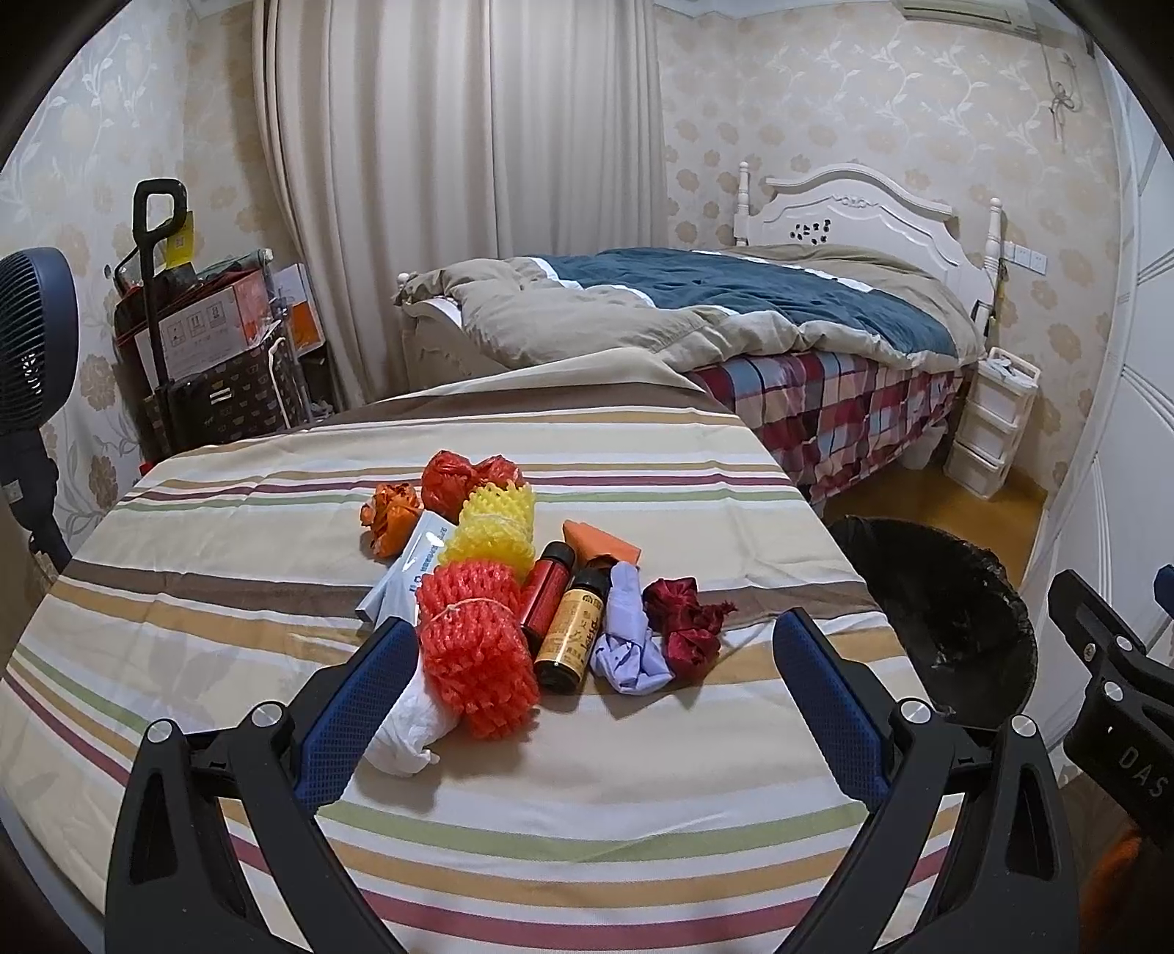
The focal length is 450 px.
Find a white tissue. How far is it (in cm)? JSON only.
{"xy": [404, 723], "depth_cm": 15.1}
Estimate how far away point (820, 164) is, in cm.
170.9
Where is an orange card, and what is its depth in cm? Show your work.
Pixel: (602, 545)
Opposite edges: (563, 534), (637, 562)
Size in pixels = sqrt((637 - 563)^2 + (562 - 534)^2) = 79 px
True size ≈ 4.8 cm
Depth = focal length * true size / size in pixels = 450 * 4.8 / 79 = 27.3 cm
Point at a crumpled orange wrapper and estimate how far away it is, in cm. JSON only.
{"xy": [391, 516], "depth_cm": 27.0}
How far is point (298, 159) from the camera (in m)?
1.161
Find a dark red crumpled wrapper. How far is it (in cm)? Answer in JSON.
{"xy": [687, 617], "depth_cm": 22.2}
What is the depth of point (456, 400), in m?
0.469
